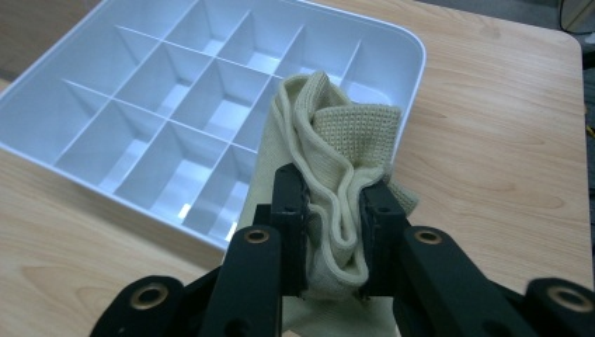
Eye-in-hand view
Find the real distance, not the image one, between pixel <386, 20> and pixel <155, 84>.
A. 29.2 centimeters
B. 20.7 centimeters
=> A
Find the real distance, not the image one, between pixel <153, 143> and pixel <246, 153>.
A. 3.8 centimeters
B. 5.4 centimeters
C. 7.7 centimeters
D. 11.1 centimeters
=> C
Find the real distance, not the image one, between pixel <296, 222> and pixel <69, 106>.
A. 7.7 centimeters
B. 32.4 centimeters
C. 15.8 centimeters
=> B
Is pixel <386, 20> more than 80 centimeters from where the picture was taken?
A. Yes
B. No
=> B
camera to pixel <246, 153> distance pls
A. 44.0 centimeters
B. 24.9 centimeters
C. 14.1 centimeters
=> B
Can you see whether pixel <296, 222> or pixel <155, 84> is farther from the camera?
A. pixel <155, 84>
B. pixel <296, 222>
=> A
How far does pixel <69, 106> lie from the point of view of this shot?
A. 20.1 centimeters
B. 29.7 centimeters
=> B
i need the depth for pixel <153, 143>
A. 62.7 centimeters
B. 25.1 centimeters
C. 39.7 centimeters
=> B
